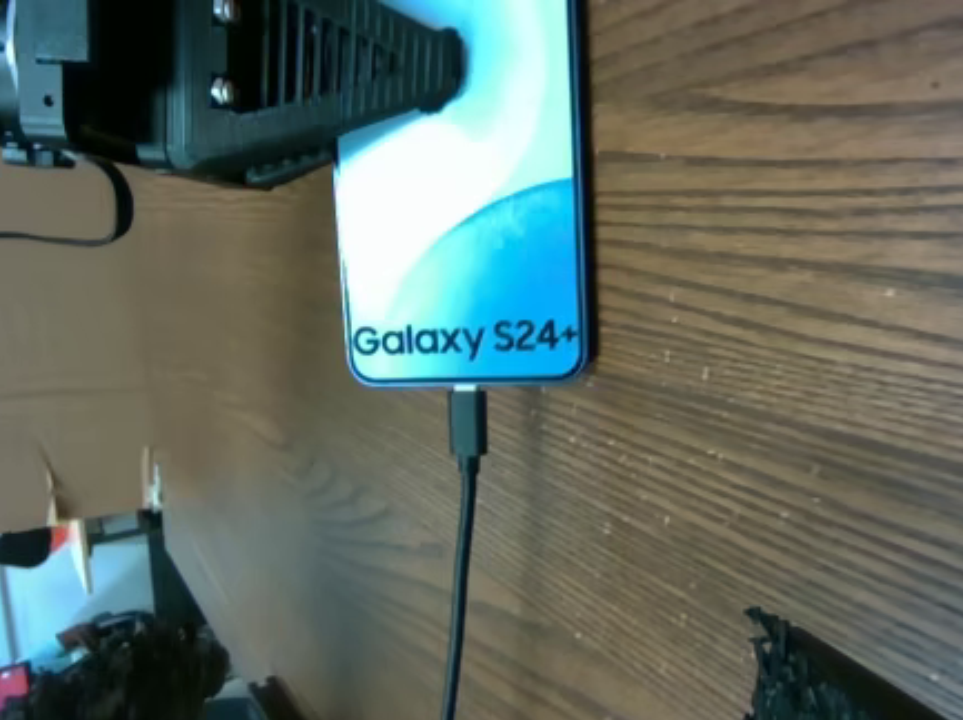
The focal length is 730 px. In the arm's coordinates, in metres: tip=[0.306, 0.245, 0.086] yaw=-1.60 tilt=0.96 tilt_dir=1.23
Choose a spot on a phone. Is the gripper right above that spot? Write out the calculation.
Phone: at (459, 178)
Spot straight below the gripper: (862, 516)
Offset right in the picture ≈ -0.112 m
Offset up in the picture ≈ 0.078 m
Picture right, in the arm's axes = (cos(yaw), sin(yaw)) = (cos(-1.60), sin(-1.60)) = (-0.029, -1.000)
Picture up, in the arm's axes = (-sin(yaw), cos(yaw)) = (1.000, -0.029)
Move = offset right · picture right + offset up · picture up = -0.112 · (-0.029, -1.000) + 0.078 · (1.000, -0.029) = (0.081, 0.110) m
Goal = tip + move = (0.306, 0.245) + (0.081, 0.110) = (0.387, 0.355) m
Length of the move = √(0.081² + 0.110²) = 0.137 m
Lined up (within 0.02 m)? 0.137 ≥ 0.02, so no
